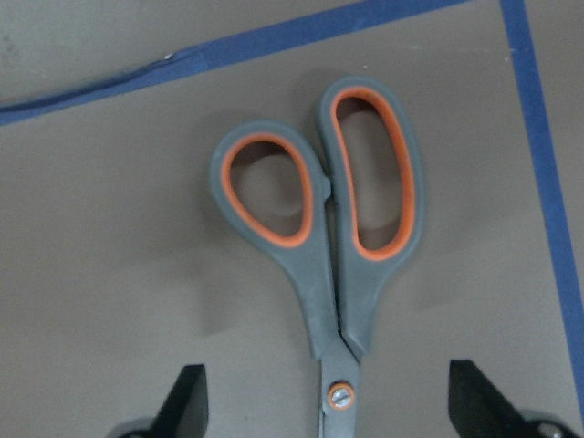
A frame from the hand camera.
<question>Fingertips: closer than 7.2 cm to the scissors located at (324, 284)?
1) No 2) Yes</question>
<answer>2</answer>
